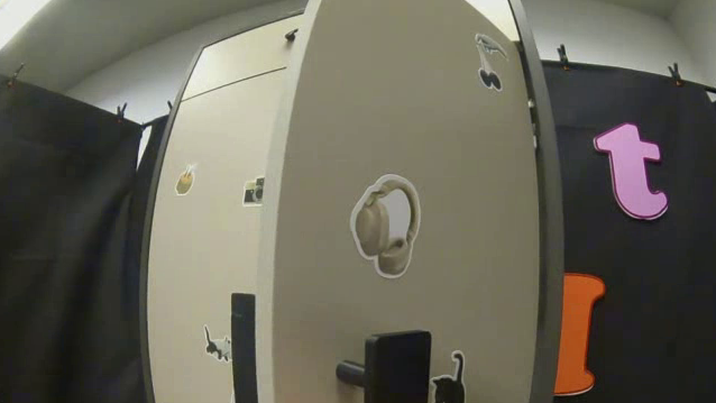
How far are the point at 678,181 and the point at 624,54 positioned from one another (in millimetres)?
1085

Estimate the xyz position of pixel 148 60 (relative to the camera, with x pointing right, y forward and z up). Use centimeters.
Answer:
(-134.0, 188.1, 113.5)

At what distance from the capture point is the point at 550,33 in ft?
4.754

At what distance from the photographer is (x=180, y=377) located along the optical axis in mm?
402

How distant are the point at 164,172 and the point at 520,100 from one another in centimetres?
50.1

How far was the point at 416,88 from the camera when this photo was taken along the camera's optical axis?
0.693 ft

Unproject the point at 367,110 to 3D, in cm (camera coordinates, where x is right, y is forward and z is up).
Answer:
(0.4, 18.1, 5.4)

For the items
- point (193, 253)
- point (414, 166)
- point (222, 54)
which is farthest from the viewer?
point (222, 54)

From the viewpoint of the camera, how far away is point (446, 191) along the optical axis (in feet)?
0.678

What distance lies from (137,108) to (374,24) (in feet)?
5.801

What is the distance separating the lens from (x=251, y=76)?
1.706 ft

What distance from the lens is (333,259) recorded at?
14.6cm

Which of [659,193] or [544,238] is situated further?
[659,193]

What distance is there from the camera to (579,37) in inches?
54.39

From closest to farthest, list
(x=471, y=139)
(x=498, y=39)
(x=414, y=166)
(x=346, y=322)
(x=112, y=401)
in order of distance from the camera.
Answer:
(x=346, y=322)
(x=414, y=166)
(x=471, y=139)
(x=498, y=39)
(x=112, y=401)

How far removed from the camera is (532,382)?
24.8 centimetres

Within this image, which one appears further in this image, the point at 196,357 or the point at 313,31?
the point at 196,357

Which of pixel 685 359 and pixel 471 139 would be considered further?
pixel 685 359

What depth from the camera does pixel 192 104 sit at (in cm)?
55.6

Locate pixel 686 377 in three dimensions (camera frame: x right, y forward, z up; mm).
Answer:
(774, 475, -405)

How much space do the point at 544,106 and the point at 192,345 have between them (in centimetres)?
53.2

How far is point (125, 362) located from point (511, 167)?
1208 millimetres

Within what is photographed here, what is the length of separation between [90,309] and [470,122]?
1.184m
